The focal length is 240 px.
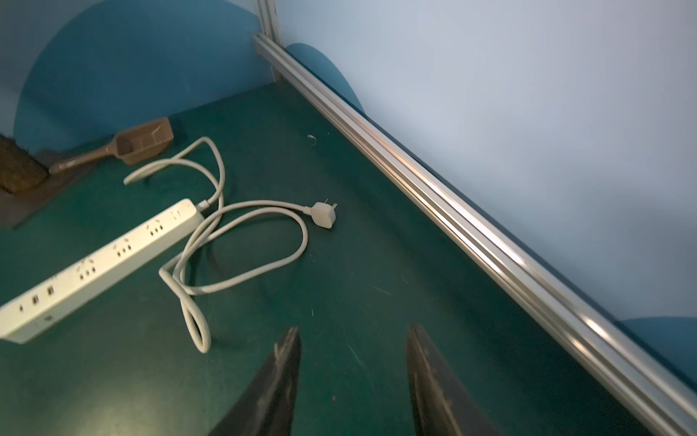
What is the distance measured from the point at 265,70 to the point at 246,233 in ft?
1.556

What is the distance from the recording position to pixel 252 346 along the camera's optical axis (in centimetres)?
28.3

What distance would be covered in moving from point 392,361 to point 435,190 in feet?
0.639

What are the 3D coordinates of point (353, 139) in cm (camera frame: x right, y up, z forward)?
(0.9, 10.2, 40.2)

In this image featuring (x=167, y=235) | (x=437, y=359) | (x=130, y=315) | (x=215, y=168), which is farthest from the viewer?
(x=215, y=168)

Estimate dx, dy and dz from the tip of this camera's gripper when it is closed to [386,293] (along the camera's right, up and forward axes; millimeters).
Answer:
(50, -56, 224)

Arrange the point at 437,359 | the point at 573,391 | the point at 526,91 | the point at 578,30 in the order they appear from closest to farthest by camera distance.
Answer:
the point at 437,359 → the point at 578,30 → the point at 526,91 → the point at 573,391

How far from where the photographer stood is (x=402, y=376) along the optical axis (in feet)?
0.866

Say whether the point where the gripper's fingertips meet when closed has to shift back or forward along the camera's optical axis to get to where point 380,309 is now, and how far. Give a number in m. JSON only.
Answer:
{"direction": "forward", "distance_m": 0.212}

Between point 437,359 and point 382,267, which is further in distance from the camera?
point 382,267

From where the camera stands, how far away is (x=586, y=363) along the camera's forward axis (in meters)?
0.217

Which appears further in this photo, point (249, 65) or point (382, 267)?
point (249, 65)

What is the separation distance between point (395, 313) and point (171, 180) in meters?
0.447

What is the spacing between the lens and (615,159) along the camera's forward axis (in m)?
0.196

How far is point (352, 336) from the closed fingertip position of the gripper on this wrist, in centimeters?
21.5

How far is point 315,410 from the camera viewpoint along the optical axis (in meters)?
0.248

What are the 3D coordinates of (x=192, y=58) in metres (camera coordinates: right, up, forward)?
(-0.357, 0.313, 0.556)

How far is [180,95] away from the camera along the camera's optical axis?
580mm

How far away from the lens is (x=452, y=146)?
0.324 meters

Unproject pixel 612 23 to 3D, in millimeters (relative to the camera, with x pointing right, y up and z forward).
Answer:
(183, 118, 168)

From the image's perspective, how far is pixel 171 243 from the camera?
0.362m

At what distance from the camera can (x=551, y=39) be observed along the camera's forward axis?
0.652 ft

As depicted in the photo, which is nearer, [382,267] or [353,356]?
[353,356]

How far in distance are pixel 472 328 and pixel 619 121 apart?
0.759 ft

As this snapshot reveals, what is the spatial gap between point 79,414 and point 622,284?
542mm

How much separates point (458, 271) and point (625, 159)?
198mm

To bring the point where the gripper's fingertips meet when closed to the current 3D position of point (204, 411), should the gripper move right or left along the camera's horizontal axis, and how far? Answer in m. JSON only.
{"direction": "left", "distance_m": 0.147}
